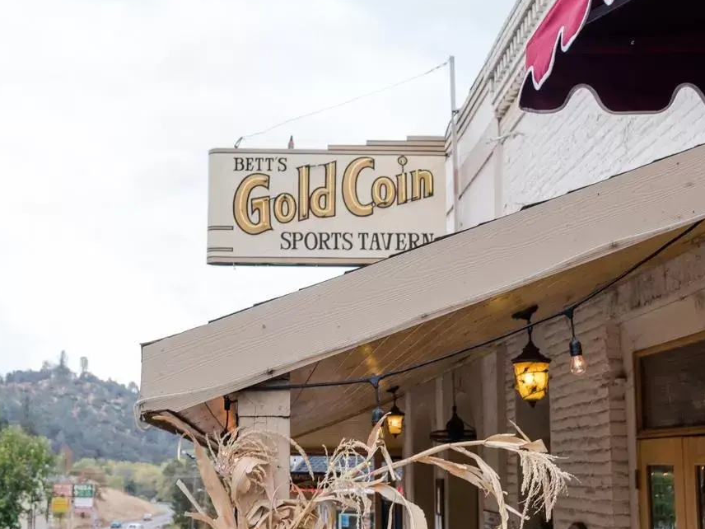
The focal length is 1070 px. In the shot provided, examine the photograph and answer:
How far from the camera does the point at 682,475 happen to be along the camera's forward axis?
5.74 metres

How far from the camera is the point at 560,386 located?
742 cm

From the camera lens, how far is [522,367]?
6302 millimetres

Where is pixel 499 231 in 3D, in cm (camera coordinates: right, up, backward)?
(51, 11, -374)

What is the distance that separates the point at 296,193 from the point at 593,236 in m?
6.02

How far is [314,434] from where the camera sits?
14.7 m

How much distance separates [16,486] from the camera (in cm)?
4220

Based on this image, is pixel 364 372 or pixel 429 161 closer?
pixel 364 372

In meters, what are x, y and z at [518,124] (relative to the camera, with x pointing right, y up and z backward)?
(1.47, 1.25, -9.59)

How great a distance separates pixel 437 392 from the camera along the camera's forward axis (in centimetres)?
1205

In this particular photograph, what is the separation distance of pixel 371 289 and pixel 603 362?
319 cm

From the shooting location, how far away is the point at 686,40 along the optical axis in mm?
4068

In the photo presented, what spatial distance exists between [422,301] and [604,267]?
157 centimetres

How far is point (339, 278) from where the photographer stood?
146 inches

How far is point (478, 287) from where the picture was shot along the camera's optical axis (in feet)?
12.1

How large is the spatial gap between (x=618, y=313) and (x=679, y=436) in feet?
2.83

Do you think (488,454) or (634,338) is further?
(488,454)

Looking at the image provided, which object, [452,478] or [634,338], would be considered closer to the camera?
[634,338]

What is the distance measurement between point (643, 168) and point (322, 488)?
1.55m

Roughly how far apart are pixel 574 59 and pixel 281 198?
5693 millimetres

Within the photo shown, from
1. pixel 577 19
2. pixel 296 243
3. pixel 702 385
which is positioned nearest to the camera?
pixel 577 19

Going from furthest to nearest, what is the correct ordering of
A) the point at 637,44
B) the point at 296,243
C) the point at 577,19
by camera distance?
the point at 296,243, the point at 637,44, the point at 577,19

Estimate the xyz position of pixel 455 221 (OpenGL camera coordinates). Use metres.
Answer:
(1.18, 0.49, -12.32)
